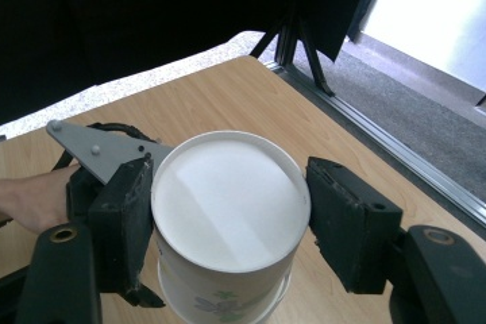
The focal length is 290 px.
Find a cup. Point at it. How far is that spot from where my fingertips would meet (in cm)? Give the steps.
Where the fingertips would meet: pixel (226, 178), depth: about 11.2 cm
Cup: pixel (228, 223), depth: about 8.7 cm
Forward = object depth - fingertip depth = 8.7 - 11.2 = -2.5 cm
Right of the fingertips: about -0.1 cm
Down from the fingertips: about 1.2 cm
Total distance = sqrt(forward^2 + right^2 + down^2) = sqrt((-2.5)^2 + (-0.1)^2 + 1.2^2) = 2.8 cm
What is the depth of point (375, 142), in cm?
130.4
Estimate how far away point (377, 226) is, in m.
0.067
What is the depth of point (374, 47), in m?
1.672
